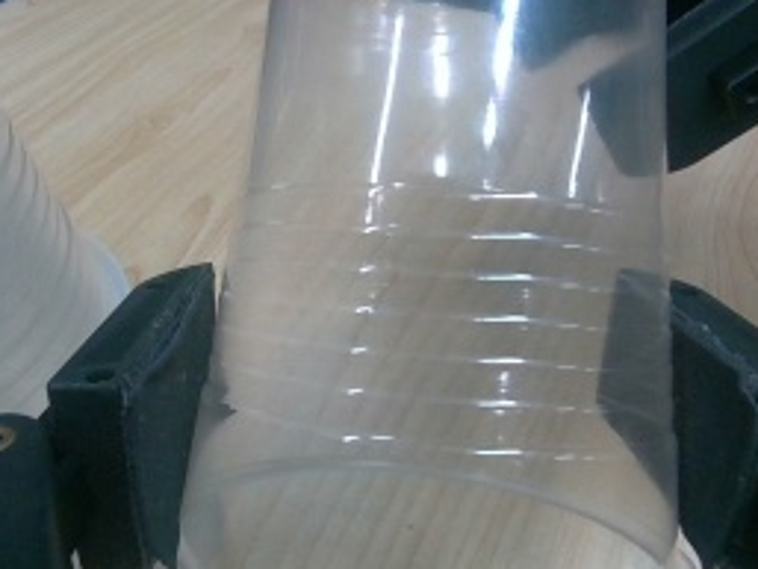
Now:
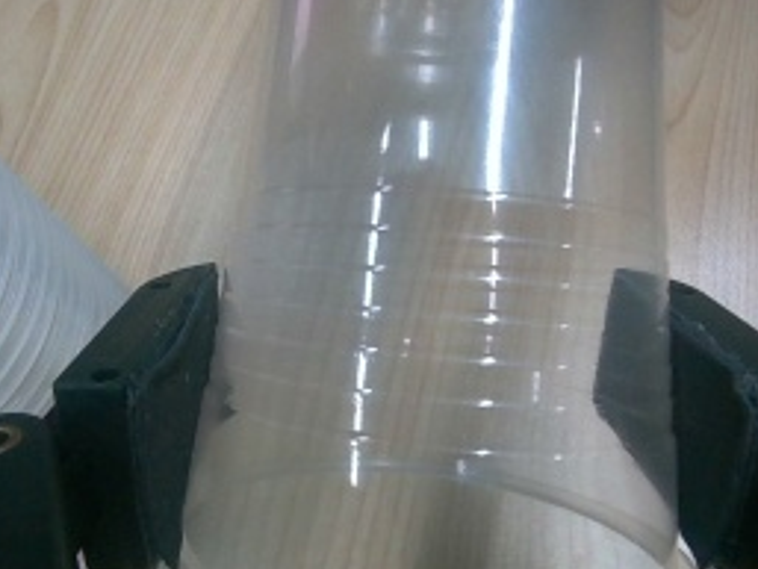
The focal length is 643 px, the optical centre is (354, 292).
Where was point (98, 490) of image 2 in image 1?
on the gripper
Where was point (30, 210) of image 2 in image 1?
hidden
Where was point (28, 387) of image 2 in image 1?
hidden
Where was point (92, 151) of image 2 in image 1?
hidden
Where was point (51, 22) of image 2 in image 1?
[203, 212]
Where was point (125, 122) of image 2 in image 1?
hidden
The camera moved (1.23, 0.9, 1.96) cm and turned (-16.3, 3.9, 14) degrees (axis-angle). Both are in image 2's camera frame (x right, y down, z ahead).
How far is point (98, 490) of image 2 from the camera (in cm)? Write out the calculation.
Same point in image 1: it moves with the camera, so can't triangulate
Estimated depth: about 7.3 cm
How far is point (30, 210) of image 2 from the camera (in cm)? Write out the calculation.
Same point in image 1: hidden, so can't triangulate
Estimated depth: about 12.8 cm
